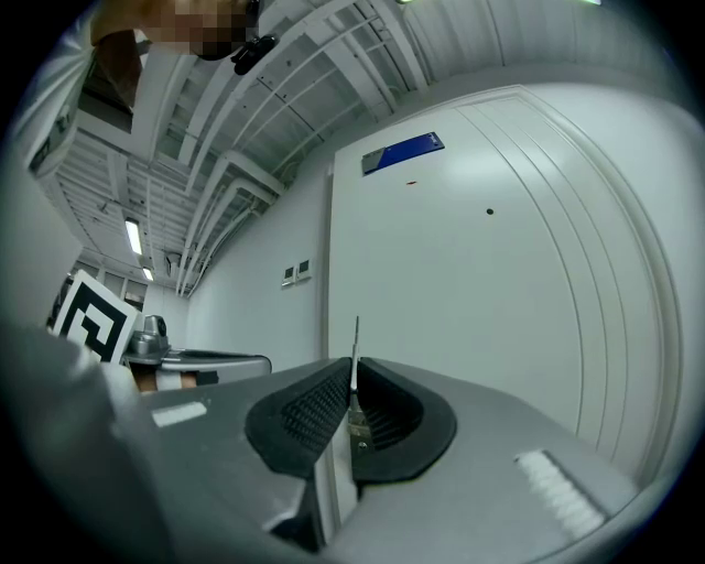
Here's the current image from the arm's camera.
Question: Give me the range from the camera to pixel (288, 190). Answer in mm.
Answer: 1046 mm

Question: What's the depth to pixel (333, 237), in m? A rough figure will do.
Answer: 0.49 m

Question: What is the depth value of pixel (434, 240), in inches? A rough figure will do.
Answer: 14 in

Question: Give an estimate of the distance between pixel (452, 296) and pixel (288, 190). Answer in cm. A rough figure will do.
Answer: 120 cm

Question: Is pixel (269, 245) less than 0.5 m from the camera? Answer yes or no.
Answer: No

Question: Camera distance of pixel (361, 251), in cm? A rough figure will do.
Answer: 43 cm

